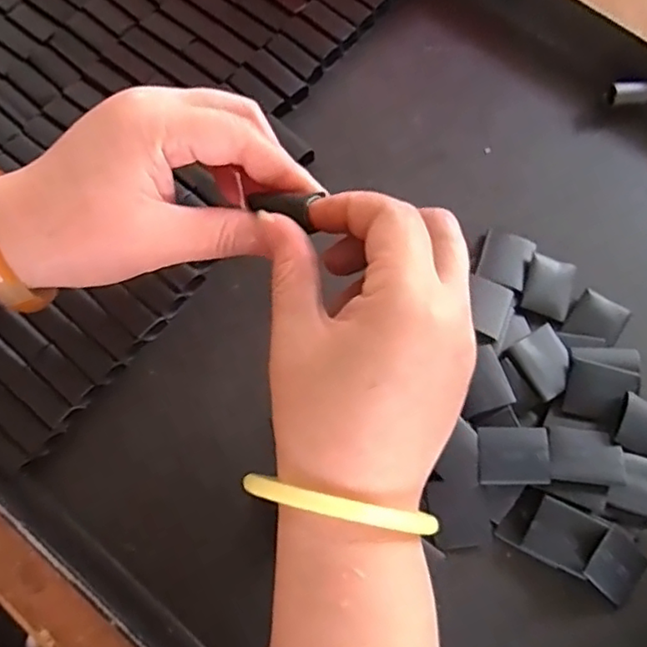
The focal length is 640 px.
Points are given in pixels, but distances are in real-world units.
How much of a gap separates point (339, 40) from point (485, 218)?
13.0cm

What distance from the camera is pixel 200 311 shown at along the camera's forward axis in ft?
1.075

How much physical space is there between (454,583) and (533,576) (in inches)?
1.45

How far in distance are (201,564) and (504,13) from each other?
0.346 metres

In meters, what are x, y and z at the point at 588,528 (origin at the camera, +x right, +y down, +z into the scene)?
(0.116, 0.091, 0.287)

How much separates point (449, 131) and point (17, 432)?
0.911ft

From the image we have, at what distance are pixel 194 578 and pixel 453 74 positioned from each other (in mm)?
308

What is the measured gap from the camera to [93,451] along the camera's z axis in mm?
301

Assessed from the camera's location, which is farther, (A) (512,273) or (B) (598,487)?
(A) (512,273)

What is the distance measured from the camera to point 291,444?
0.214 m

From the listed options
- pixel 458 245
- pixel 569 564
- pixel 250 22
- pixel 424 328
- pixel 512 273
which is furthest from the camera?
pixel 250 22

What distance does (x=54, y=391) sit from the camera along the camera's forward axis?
299 mm

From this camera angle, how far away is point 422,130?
370 mm

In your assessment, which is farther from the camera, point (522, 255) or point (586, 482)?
point (522, 255)

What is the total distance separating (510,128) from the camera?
0.372 meters

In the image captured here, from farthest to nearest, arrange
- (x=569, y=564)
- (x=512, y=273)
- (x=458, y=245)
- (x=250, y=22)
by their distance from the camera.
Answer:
(x=250, y=22) > (x=512, y=273) > (x=569, y=564) > (x=458, y=245)

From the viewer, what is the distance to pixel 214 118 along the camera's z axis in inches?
9.67

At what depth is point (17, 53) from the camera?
35.8 centimetres

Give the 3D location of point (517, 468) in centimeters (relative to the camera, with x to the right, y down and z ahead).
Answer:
(8.7, 6.7, 29.5)

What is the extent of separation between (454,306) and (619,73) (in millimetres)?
234

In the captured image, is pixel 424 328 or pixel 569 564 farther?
pixel 569 564

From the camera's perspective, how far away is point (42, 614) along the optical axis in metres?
0.295

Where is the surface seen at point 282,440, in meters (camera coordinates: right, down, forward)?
(-0.014, 0.040, 0.217)
